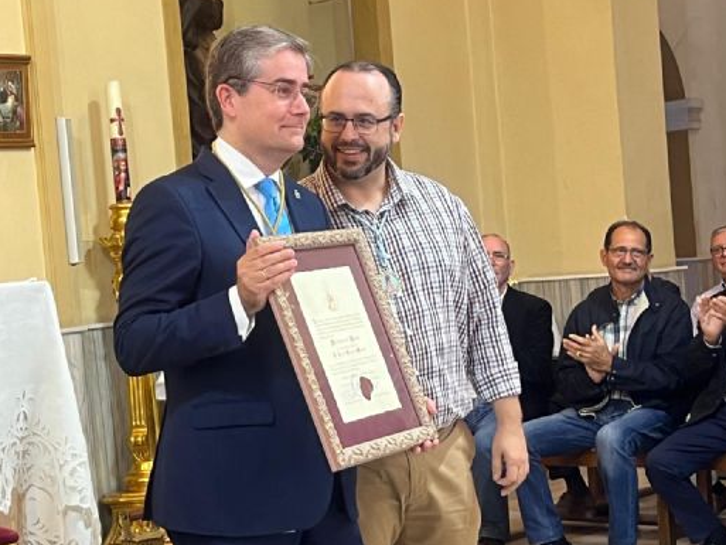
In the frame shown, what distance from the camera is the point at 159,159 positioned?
609cm

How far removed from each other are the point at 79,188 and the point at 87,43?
0.56 metres

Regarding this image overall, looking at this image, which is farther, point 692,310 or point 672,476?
point 692,310

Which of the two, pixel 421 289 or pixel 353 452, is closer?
pixel 353 452

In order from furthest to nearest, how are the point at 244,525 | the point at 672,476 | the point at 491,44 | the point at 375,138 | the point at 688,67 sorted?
the point at 688,67, the point at 491,44, the point at 672,476, the point at 375,138, the point at 244,525

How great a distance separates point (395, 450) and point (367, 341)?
0.20 metres

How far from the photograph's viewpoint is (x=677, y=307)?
6056 mm

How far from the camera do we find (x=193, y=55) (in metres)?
7.07

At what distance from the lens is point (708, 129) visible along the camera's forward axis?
37.6ft

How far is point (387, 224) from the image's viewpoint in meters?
3.18

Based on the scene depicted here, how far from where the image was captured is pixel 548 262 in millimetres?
8472

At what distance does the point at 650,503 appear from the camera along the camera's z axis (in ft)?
23.0

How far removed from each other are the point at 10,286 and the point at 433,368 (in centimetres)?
107

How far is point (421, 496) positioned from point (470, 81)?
551cm

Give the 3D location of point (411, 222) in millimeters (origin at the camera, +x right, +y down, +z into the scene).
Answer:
(99, -102, 3198)

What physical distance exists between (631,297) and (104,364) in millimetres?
2062

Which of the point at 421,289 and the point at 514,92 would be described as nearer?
the point at 421,289

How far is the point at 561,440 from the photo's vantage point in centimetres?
607

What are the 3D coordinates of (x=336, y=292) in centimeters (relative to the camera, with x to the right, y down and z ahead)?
(-5, 3, 274)

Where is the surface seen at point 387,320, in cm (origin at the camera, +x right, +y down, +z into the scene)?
(4, 9, 283)

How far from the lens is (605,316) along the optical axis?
6157 mm

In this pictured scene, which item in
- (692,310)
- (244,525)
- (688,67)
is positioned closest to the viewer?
(244,525)

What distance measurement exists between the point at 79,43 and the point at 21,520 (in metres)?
2.68
